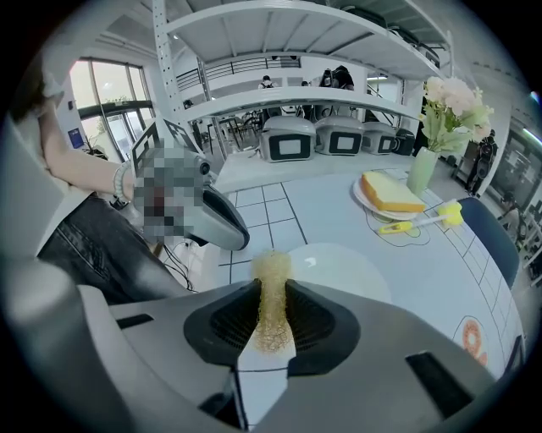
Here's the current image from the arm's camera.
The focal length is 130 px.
With point (223, 257) set to zero depth, point (243, 110) sits at 57 centimeters.
With point (315, 270) set to zero depth, point (355, 211) sits at 7 centimeters.
With point (266, 319) set to zero depth, point (333, 267) sits at 5 centimeters.
